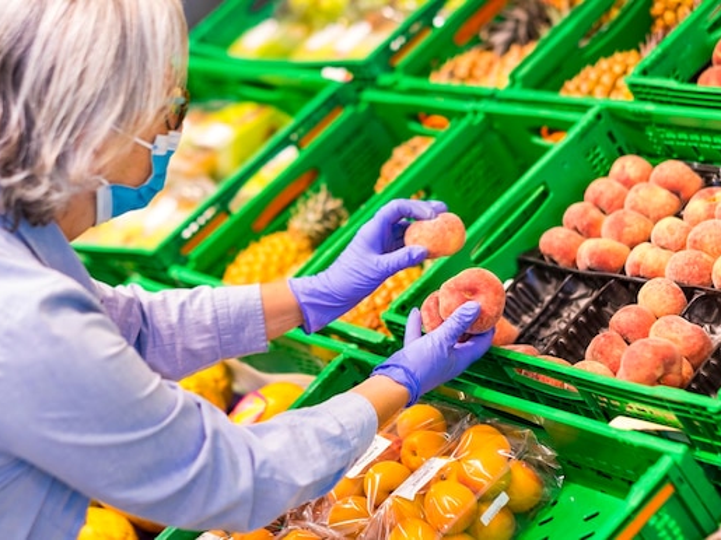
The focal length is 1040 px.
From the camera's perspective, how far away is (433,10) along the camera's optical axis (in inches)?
166

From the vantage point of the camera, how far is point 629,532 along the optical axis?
1.99 m

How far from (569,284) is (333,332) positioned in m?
0.67

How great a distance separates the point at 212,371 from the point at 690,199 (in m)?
1.59

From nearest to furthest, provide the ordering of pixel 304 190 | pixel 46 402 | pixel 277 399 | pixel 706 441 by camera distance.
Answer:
pixel 46 402 < pixel 706 441 < pixel 277 399 < pixel 304 190

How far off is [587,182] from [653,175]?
233mm

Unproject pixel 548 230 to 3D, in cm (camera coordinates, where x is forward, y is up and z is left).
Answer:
(293, 11, -53)

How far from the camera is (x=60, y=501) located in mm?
1890

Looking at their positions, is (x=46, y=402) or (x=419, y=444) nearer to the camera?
(x=46, y=402)

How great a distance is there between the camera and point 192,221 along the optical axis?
374 cm

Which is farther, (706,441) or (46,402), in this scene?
(706,441)

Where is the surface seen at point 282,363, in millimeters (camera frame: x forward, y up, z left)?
(3336, -299, 252)

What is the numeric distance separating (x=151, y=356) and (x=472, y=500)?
0.79 m

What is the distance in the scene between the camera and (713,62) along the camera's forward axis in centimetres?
311

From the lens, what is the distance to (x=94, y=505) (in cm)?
296

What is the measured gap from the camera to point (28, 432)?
5.40ft

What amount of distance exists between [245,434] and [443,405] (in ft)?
2.69

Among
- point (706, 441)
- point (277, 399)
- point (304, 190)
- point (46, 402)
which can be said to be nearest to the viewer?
point (46, 402)

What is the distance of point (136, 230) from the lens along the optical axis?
452 cm

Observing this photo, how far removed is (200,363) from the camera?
2.43m

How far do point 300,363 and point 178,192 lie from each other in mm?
1681

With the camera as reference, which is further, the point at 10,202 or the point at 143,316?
the point at 143,316

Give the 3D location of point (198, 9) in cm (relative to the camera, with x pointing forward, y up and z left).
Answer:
(588, 148, 92)
